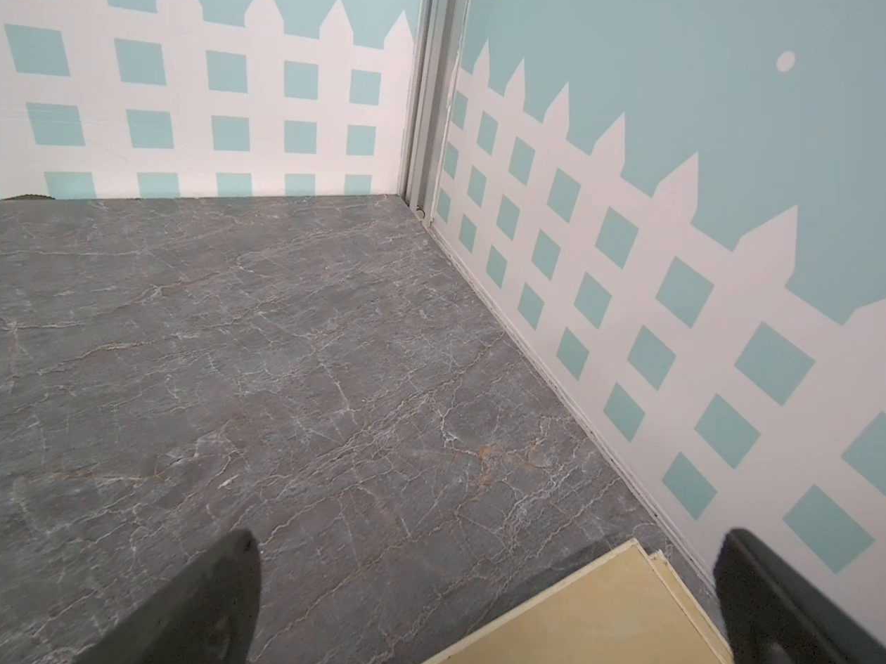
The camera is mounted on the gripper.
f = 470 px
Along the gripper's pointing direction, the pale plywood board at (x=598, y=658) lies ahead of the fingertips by 0.056 m.
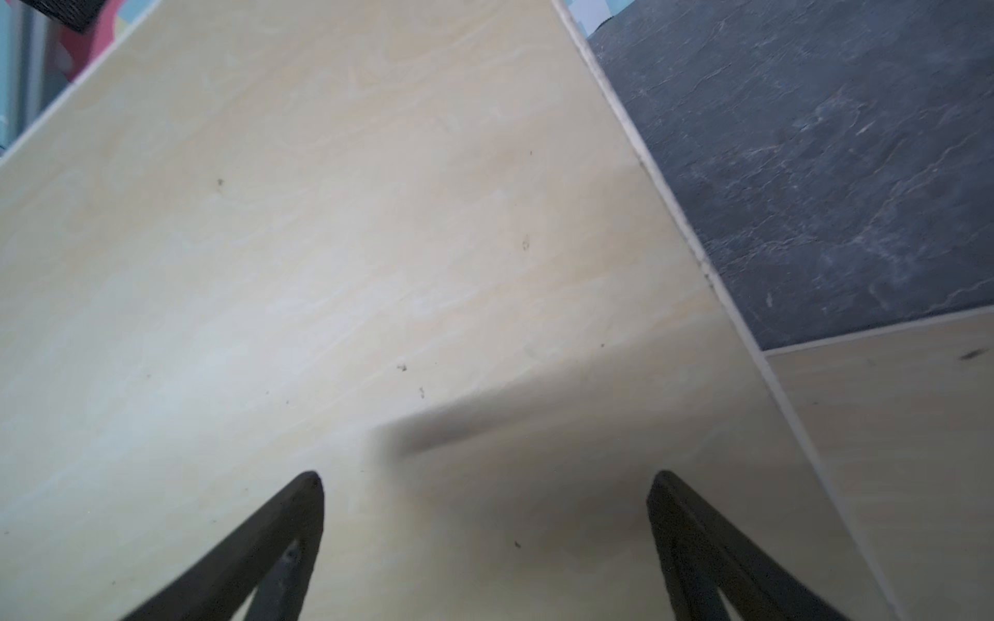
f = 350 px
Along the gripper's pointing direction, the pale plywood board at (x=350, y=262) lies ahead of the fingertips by 0.040 m.
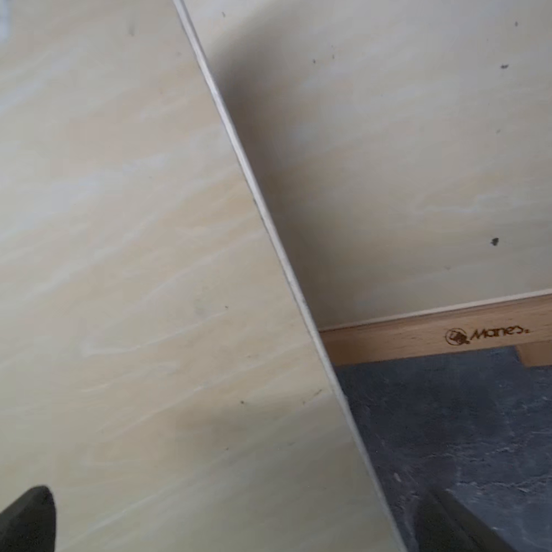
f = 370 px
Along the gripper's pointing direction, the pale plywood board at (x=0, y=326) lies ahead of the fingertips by 0.060 m.
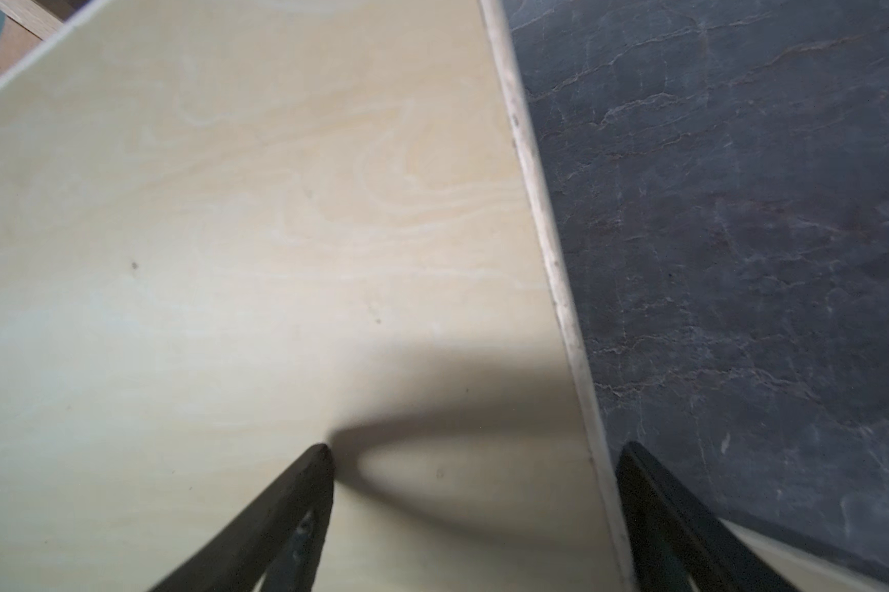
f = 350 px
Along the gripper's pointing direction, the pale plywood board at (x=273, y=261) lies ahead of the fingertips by 0.017 m.
